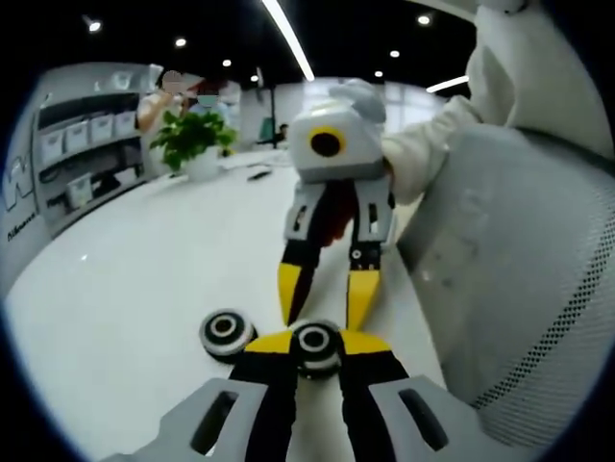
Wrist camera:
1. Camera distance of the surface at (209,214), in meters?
~0.371 meters
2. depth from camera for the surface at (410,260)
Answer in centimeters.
~24.1 centimeters
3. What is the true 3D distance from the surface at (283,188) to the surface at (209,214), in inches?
~8.3 inches
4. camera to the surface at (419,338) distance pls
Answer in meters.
~0.134 meters
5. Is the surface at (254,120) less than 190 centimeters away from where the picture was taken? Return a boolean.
False
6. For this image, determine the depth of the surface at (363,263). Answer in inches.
~5.6 inches
